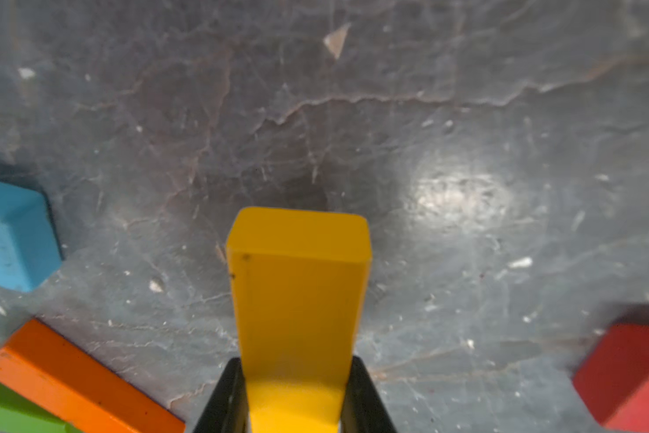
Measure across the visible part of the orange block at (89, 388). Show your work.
Physical size: about 3.0 cm
Edges: (69, 422), (103, 366)
Size in pixels = sqrt((103 - 69)^2 + (422 - 366)^2) = 66 px
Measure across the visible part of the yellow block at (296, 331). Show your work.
Physical size: about 2.8 cm
Edges: (237, 323), (353, 340)
Size in pixels = sqrt((353 - 237)^2 + (340 - 323)^2) = 117 px
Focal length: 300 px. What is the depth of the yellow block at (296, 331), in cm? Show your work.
Depth = focal length * physical size / size in pixels = 300 * 2.8 / 117 = 7.2 cm
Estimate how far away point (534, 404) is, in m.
0.112
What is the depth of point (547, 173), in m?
0.069
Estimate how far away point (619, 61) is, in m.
0.057
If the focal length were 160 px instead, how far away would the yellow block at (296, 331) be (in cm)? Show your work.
Depth = focal length * physical size / size in pixels = 160 * 2.8 / 117 = 3.8 cm
